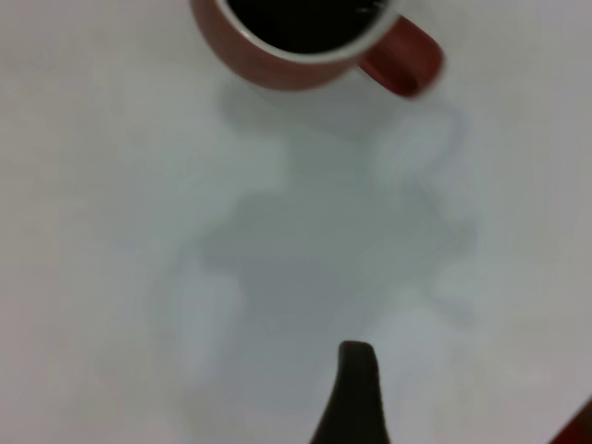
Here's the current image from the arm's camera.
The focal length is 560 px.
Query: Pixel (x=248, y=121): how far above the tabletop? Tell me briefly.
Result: It's 0.000 m up.
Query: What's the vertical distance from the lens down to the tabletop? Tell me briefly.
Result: The camera is at 0.318 m.
